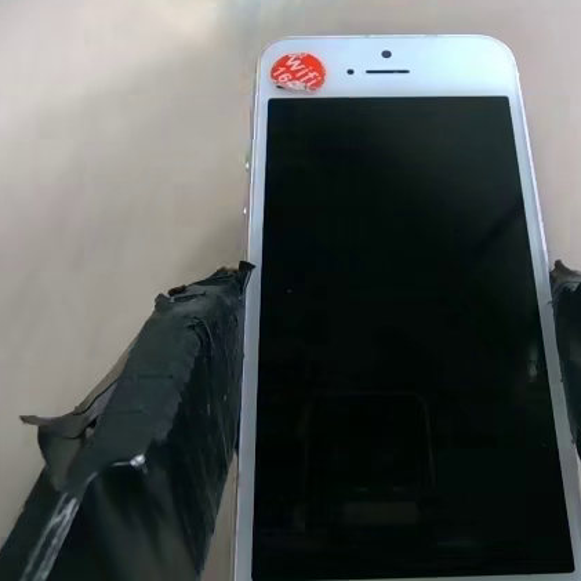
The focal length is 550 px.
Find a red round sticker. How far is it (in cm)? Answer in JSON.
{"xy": [297, 69], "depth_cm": 12.5}
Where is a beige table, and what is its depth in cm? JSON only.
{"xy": [58, 126], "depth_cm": 13.6}
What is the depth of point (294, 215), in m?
0.110
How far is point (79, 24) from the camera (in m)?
0.151
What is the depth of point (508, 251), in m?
0.106
